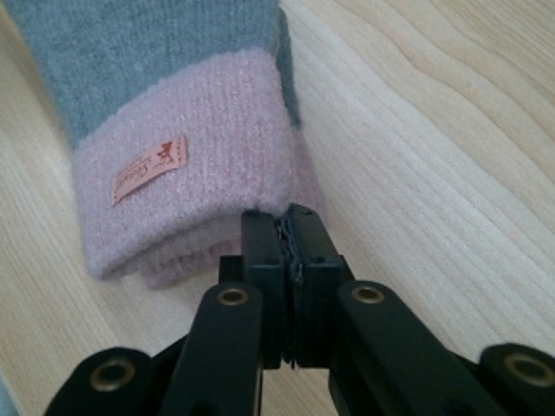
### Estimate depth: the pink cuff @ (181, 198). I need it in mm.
104 mm

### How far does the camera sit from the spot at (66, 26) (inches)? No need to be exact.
6 in

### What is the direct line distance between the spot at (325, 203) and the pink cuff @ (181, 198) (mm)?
76 mm

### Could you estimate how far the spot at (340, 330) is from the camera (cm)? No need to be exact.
7 cm

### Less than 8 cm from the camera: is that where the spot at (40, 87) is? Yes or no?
no

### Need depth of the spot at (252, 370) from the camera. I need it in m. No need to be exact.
0.05 m

